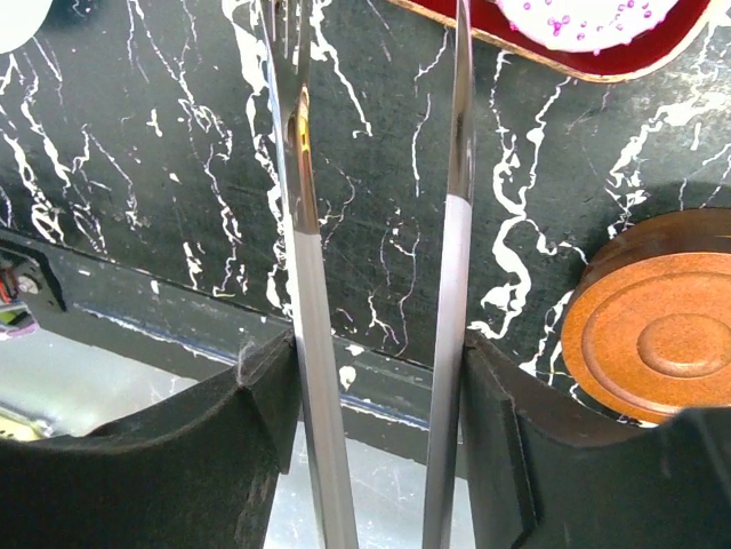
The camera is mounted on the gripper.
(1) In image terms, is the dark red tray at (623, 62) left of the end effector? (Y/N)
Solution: N.
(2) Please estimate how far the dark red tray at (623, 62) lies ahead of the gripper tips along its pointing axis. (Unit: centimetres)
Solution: Approx. 9.5 centimetres.
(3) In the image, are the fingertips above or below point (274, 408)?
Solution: Above.
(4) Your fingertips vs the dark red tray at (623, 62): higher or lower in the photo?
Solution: Lower.
